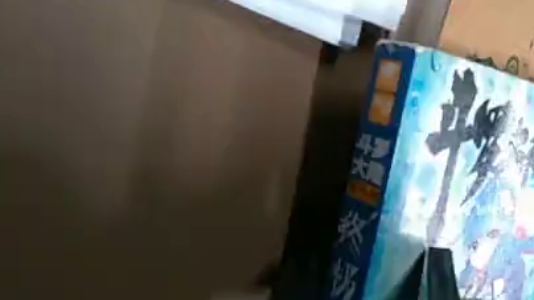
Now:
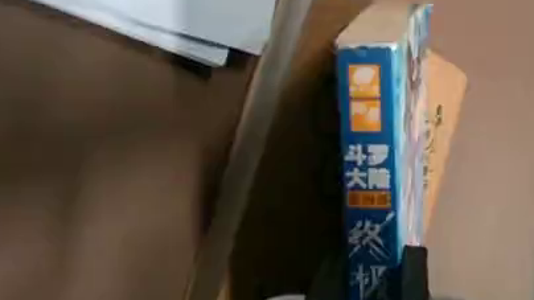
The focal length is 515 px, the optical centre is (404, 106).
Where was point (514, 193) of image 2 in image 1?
out of view
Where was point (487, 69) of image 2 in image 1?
out of view
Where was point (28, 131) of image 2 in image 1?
[126, 140]
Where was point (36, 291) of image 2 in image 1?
out of view
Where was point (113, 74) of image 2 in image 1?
[228, 59]
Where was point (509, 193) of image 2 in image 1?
out of view
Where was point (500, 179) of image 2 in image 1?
out of view
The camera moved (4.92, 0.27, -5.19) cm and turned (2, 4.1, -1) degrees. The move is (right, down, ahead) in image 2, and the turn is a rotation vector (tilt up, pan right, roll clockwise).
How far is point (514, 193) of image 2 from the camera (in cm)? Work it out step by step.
Same point in image 1: out of view, so can't triangulate
Depth ≈ 53.8 cm
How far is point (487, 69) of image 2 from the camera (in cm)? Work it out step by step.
Same point in image 1: out of view, so can't triangulate
Depth ≈ 43.3 cm
